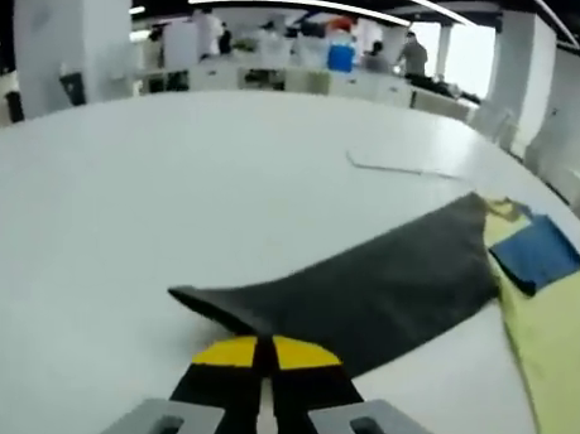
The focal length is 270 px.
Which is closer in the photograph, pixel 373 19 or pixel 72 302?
pixel 72 302

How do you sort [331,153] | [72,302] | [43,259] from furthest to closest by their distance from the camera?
[331,153] > [43,259] > [72,302]

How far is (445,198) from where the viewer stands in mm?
364

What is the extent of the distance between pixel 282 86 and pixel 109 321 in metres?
4.831

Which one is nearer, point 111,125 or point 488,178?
point 488,178

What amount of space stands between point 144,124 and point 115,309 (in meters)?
0.506

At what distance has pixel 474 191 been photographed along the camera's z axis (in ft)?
1.335

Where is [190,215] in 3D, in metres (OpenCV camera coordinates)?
(-0.106, -0.002, 0.273)

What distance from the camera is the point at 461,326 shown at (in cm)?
18.6

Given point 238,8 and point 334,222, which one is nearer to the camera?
point 334,222

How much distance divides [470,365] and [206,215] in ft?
0.953

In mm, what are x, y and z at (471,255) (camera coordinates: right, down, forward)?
(211, 42, 256)

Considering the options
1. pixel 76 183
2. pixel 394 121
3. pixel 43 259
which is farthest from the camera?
pixel 394 121

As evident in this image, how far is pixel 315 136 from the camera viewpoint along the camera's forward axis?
0.503 metres

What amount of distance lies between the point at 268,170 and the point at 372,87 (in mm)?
2149

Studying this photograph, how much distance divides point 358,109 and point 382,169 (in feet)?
1.458

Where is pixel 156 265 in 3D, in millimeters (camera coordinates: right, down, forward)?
(-116, 42, 211)

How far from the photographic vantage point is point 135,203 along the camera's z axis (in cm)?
28.0

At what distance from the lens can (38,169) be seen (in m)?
0.344

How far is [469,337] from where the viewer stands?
0.176 metres

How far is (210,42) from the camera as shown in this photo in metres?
3.368

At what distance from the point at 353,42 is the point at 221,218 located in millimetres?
6794

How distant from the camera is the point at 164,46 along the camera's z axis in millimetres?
1687
